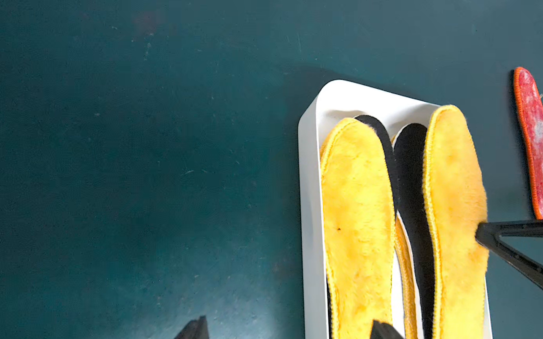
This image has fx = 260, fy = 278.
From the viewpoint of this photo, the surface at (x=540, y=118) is 388 mm away.
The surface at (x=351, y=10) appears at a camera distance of 267 mm.
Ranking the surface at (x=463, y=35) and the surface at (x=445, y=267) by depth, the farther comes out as the surface at (x=463, y=35).
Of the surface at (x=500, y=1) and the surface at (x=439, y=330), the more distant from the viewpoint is the surface at (x=500, y=1).
